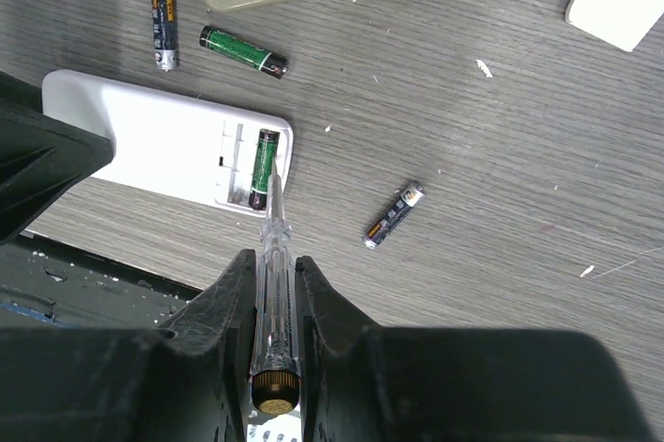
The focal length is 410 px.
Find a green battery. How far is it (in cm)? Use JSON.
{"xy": [268, 137], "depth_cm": 20.5}
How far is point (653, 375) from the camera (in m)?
0.24
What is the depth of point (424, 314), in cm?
24.7
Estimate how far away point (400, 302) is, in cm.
24.7
